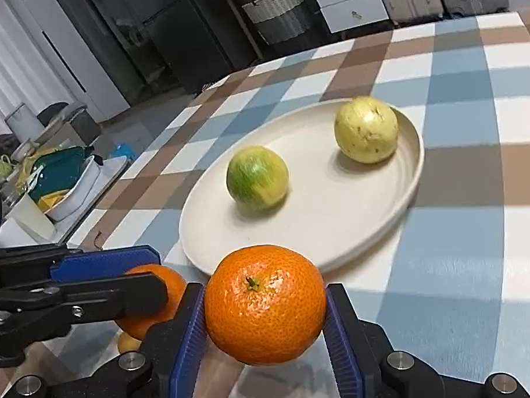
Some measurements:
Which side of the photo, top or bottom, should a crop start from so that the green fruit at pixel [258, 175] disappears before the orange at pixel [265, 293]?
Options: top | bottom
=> top
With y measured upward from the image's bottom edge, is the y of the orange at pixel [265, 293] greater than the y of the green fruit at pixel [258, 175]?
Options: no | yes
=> no
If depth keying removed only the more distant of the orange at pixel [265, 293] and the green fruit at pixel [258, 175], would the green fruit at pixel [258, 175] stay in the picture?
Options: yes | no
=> no
